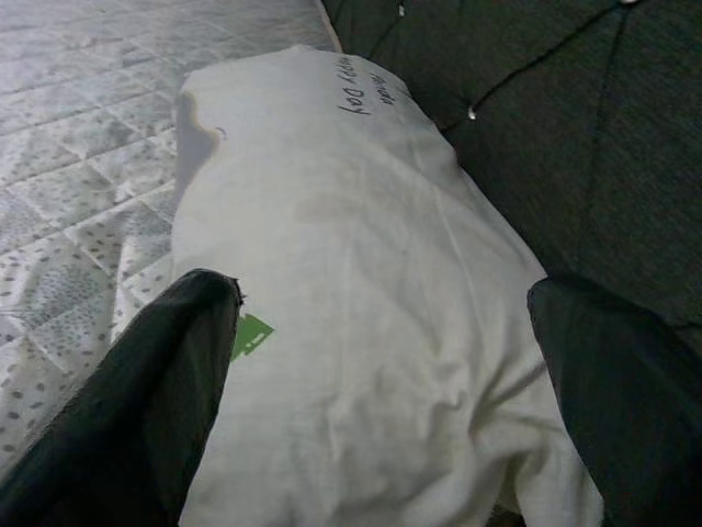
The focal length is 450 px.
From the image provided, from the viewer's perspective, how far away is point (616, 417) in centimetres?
7.3

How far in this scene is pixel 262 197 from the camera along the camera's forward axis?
0.376m

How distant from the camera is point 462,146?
0.523 metres

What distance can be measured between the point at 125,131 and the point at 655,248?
670 millimetres

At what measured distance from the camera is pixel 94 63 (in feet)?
2.509

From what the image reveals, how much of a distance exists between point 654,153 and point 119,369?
338mm

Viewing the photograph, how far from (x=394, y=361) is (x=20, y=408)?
0.322 meters

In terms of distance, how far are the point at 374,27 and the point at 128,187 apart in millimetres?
500

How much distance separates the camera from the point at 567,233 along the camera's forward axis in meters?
0.366

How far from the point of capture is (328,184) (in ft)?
1.229

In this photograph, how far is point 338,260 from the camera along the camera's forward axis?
0.330m

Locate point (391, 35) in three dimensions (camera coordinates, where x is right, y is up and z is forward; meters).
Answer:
(0.061, 0.360, 0.715)

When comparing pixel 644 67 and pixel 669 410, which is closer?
pixel 669 410

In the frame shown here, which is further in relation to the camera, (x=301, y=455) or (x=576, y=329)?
(x=301, y=455)

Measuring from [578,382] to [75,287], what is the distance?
0.506 metres

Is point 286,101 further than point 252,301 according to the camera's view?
Yes

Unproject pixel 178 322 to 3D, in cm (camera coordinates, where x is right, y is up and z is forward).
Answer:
(-2.8, -1.0, 7.2)

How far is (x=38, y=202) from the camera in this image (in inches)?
20.87

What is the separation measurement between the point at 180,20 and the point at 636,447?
1.102m

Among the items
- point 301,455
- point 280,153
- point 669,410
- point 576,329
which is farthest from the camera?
point 280,153

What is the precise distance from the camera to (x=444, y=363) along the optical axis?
0.297m

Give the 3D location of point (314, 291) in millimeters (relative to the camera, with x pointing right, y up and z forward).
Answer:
(-27, -22, 319)

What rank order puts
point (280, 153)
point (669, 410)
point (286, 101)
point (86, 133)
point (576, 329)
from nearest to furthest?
point (669, 410) < point (576, 329) < point (280, 153) < point (286, 101) < point (86, 133)
